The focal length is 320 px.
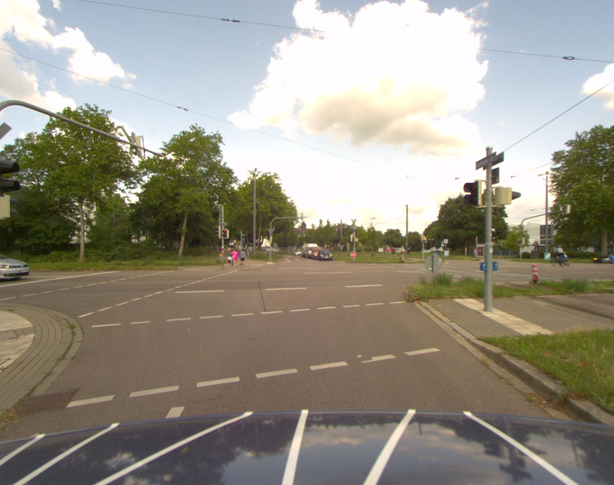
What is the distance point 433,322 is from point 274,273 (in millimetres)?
14032

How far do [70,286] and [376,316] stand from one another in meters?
13.2

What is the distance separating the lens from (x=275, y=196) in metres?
46.9

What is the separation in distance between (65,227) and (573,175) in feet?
203

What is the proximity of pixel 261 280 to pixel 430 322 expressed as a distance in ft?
32.7

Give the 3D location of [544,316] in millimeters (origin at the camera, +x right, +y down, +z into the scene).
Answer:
(5459, 1725, 7292)

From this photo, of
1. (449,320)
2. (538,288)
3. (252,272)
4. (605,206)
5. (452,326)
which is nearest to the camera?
(452,326)

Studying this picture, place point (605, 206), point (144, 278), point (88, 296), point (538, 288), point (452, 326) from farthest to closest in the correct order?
point (605, 206)
point (144, 278)
point (538, 288)
point (88, 296)
point (452, 326)

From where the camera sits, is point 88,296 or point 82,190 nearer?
point 88,296

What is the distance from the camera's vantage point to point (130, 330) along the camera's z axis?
6631mm

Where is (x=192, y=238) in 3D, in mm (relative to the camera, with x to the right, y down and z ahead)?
(-14832, -475, 40579)

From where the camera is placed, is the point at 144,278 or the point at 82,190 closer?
the point at 144,278

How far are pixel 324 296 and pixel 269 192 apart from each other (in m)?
38.5

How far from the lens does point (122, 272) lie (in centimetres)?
2006

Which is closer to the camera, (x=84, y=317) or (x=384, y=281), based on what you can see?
(x=84, y=317)

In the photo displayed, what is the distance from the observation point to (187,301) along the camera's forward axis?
9773 mm

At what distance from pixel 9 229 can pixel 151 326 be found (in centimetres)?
3762

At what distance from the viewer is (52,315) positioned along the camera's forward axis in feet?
26.3

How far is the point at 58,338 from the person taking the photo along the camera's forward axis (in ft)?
20.0

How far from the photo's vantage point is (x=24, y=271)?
579 inches

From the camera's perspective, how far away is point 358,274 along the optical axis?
18084 mm

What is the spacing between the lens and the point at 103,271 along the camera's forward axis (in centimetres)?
1990

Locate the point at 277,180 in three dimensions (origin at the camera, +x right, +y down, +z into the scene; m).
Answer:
(-4.68, -9.33, 48.55)
